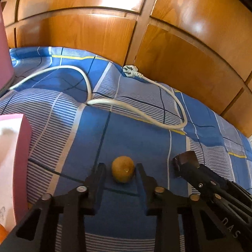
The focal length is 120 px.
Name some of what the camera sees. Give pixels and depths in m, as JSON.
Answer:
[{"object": "little yellow-brown fruit", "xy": [123, 169], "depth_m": 0.112}, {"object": "pink tray", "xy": [23, 147], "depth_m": 0.089}]

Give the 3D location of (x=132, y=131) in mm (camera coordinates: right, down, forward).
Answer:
(8, 6, 151)

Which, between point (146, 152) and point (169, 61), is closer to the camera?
point (146, 152)

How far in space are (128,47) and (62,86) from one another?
0.185 metres

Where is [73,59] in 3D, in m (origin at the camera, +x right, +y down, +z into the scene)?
(-0.126, -0.168, 0.239)

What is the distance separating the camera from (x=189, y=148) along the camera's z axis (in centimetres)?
17.0

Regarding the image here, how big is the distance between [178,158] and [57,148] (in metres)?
0.147

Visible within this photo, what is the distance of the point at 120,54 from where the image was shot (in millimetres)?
257

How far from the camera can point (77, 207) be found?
55 mm

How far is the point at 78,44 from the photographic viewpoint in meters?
0.230

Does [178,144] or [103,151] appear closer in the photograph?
[103,151]

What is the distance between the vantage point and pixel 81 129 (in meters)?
0.139

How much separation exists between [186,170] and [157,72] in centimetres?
25.3

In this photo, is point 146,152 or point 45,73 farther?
point 45,73

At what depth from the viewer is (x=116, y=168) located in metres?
0.114

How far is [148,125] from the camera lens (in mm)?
163

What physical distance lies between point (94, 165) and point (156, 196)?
0.077m

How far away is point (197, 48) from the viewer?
21.2 centimetres
